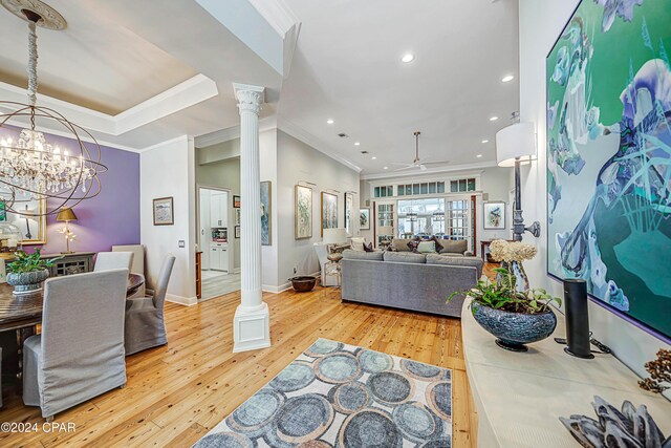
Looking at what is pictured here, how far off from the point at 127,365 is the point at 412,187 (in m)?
8.26

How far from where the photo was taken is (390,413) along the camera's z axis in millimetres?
1708

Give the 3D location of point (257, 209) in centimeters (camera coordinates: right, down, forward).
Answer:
(-87, -16, 272)

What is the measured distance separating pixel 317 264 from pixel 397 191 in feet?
14.9

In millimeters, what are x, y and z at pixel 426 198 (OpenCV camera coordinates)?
(3089, -857, 8312)

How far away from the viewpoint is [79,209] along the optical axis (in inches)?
152

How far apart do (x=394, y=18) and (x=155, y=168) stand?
4.40m

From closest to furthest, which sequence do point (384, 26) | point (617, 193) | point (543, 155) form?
1. point (617, 193)
2. point (543, 155)
3. point (384, 26)

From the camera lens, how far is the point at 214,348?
2.62 meters

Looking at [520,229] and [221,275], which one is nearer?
[520,229]

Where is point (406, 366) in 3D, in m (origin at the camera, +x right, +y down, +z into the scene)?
(0.65, 1.31, 2.25)

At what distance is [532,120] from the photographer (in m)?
1.67

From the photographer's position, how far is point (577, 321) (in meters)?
0.89

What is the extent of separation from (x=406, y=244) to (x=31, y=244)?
22.7 ft

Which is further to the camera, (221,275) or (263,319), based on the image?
(221,275)

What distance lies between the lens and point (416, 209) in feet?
27.9

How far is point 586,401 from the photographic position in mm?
679

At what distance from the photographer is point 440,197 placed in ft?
26.6

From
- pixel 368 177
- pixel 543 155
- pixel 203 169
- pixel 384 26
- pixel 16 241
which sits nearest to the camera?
pixel 543 155

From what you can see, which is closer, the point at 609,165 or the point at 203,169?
the point at 609,165

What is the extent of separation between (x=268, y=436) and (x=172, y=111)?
12.1ft

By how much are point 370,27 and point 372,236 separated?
7300 mm

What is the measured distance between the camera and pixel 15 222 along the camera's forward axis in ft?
10.9
